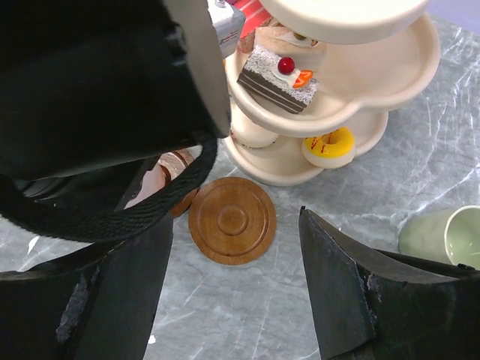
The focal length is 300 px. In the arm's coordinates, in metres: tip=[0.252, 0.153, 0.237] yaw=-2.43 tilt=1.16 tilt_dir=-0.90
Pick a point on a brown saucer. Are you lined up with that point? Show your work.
Brown saucer: pixel (232, 217)
Going straight down, the gripper lands at: (226, 243)
Error right in the picture ≈ 0.008 m
Error up in the picture ≈ 0.032 m
Picture right, in the arm's axes = (cos(yaw), sin(yaw)) = (cos(-2.43), sin(-2.43)) = (-0.757, -0.653)
Picture up, in the arm's axes = (-sin(yaw), cos(yaw)) = (0.653, -0.757)
Move = error right × picture right + error up × picture up = 0.008 × (-0.757, -0.653) + 0.032 × (0.653, -0.757) = (0.015, -0.029) m
Goal = tip + move = (0.252, 0.153) + (0.015, -0.029) = (0.267, 0.124) m
Distance to move = √(0.015² + (-0.029)²) = 0.033 m
Lined up (within 0.02 m)? 0.033 ≥ 0.02, so no
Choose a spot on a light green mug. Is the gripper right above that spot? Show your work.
Light green mug: pixel (444, 236)
Going straight down, the gripper lands at: (226, 243)
Error right in the picture ≈ 0.229 m
Error up in the picture ≈ 0.003 m
Picture right, in the arm's axes = (cos(yaw), sin(yaw)) = (cos(-2.43), sin(-2.43)) = (-0.757, -0.653)
Picture up, in the arm's axes = (-sin(yaw), cos(yaw)) = (0.653, -0.757)
Move = error right × picture right + error up × picture up = 0.229 × (-0.757, -0.653) + 0.003 × (0.653, -0.757) = (-0.171, -0.152) m
Goal = tip + move = (0.252, 0.153) + (-0.171, -0.152) = (0.081, 0.001) m
Distance to move = √((-0.171)² + (-0.152)²) = 0.229 m
Lined up (within 0.02 m)? 0.229 ≥ 0.02, so no
